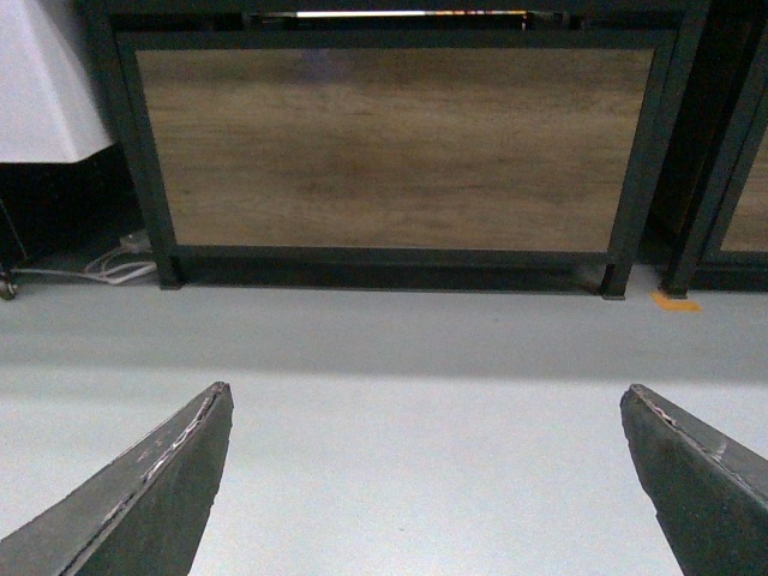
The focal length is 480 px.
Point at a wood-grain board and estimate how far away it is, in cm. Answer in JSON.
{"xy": [475, 149], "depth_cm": 93.4}
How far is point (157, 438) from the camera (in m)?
0.079
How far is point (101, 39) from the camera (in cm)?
87.8
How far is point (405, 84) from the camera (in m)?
0.879
